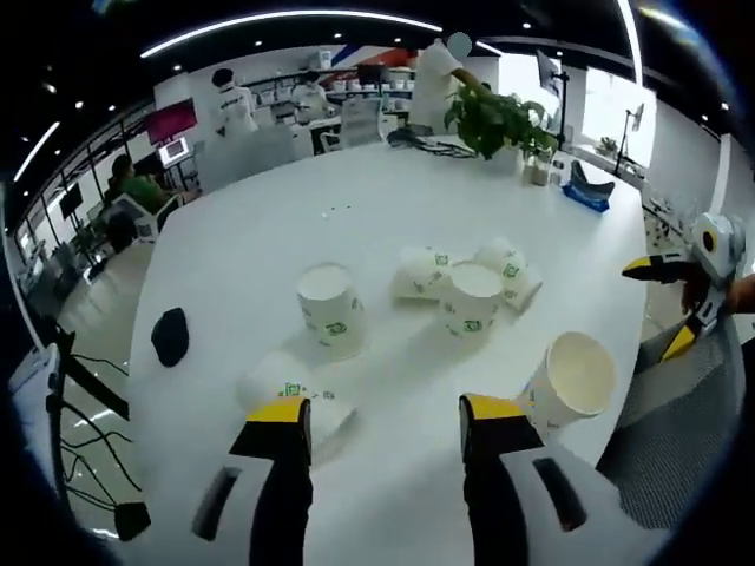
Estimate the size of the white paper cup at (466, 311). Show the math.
Physical size ≈ 7.4 cm
Edges: (457, 338), (482, 265)
Apparent size = √((482 - 457)² + (338 - 265)²) = 77 px
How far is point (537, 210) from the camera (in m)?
0.514
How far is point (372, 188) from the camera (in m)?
0.609
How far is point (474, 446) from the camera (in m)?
0.064
